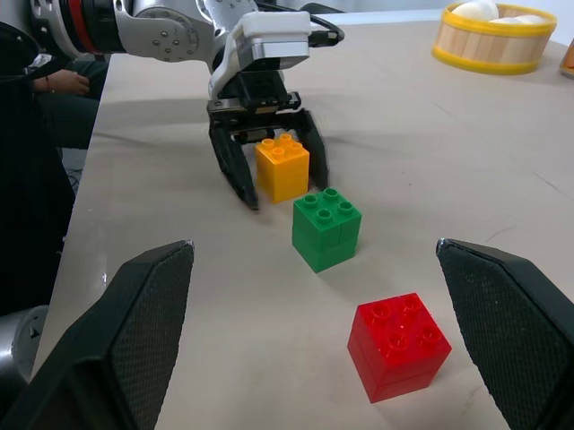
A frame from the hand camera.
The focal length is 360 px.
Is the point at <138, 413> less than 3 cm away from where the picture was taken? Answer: no
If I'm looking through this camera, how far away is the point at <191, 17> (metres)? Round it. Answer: 0.27 m
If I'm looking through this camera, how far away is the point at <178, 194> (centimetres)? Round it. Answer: 29 cm
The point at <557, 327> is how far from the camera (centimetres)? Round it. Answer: 6 cm
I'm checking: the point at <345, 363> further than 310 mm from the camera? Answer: no
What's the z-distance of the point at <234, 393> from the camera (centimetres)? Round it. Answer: 17 cm
